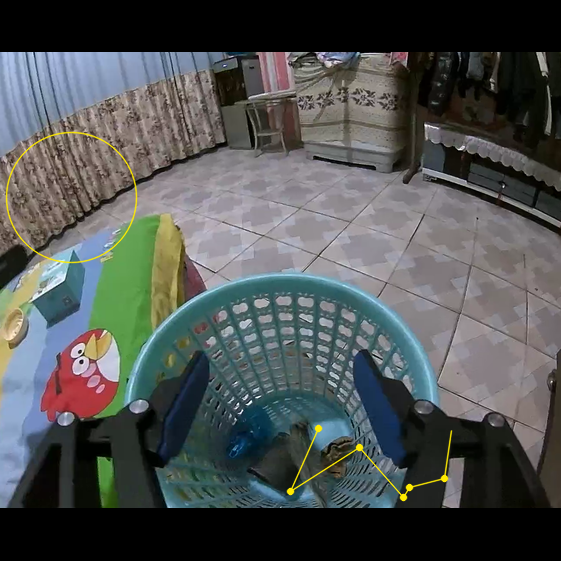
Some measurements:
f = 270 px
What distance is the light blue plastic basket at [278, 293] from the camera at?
Approx. 28 cm
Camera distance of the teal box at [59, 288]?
Approx. 28 cm
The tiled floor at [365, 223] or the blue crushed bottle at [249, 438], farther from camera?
The tiled floor
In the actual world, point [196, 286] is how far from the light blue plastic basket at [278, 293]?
Approx. 35 cm
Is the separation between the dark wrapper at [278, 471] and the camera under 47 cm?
Yes
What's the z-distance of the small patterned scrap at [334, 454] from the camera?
Approx. 30 cm
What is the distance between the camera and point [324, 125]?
Approx. 172 cm
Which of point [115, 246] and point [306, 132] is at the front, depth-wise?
Point [115, 246]
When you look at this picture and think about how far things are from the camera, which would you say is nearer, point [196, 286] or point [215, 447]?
Point [215, 447]
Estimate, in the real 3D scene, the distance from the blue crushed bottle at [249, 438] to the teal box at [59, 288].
Approx. 33 cm
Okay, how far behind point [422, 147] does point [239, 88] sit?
Approx. 56 cm
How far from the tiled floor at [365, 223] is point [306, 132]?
Approx. 109 cm
